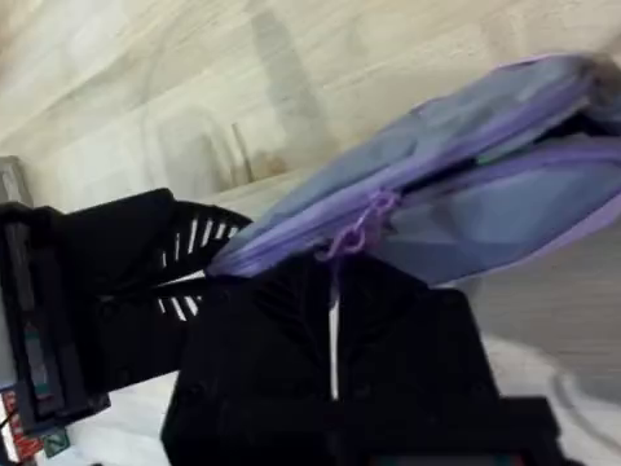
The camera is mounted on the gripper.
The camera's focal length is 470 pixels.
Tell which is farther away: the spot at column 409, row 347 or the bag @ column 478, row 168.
the bag @ column 478, row 168
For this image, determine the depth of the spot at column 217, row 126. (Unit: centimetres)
~36 cm
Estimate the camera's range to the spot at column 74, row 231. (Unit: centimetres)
~23 cm
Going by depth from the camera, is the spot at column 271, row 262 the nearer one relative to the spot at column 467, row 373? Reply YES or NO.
NO
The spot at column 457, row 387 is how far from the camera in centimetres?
~11 cm
